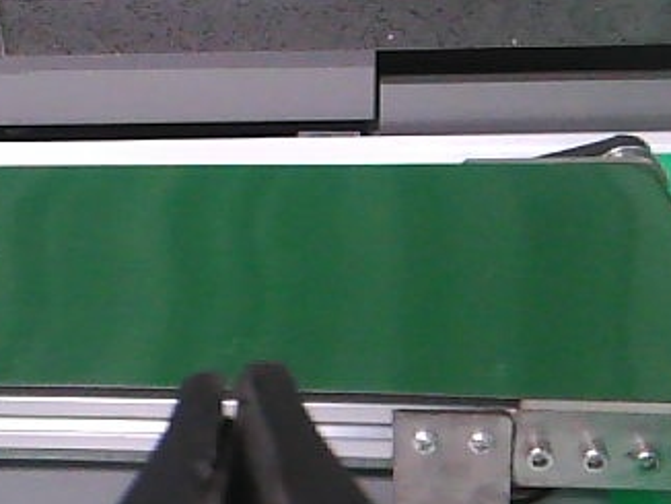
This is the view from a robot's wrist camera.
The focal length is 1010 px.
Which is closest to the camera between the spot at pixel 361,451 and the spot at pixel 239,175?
Pretty sure it's the spot at pixel 361,451.

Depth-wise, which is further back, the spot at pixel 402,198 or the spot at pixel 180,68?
The spot at pixel 180,68.

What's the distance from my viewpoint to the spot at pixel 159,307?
13.4 inches from the camera.

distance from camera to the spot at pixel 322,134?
Somewhere near 24.7 inches.

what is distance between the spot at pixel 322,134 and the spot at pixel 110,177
Around 8.9 inches.

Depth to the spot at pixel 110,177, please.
It's roughly 16.6 inches from the lens.

